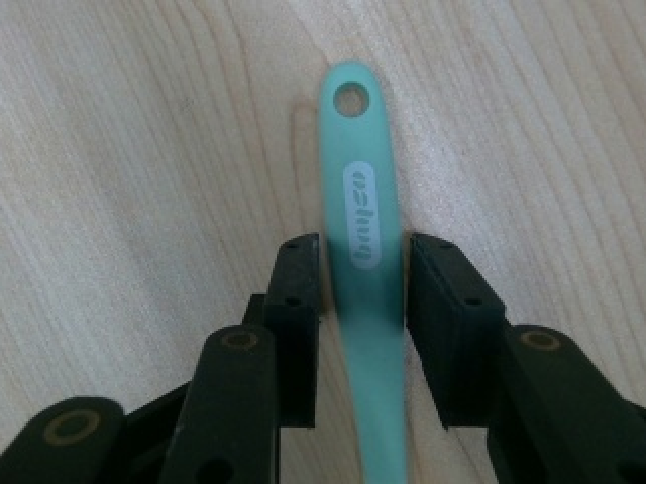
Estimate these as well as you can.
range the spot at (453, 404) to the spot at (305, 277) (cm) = 3
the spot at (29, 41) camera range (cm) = 10
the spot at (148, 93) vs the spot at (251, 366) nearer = spot at (251, 366)
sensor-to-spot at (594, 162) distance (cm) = 11
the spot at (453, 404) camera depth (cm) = 7
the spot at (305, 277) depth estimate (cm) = 8
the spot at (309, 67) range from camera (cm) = 10
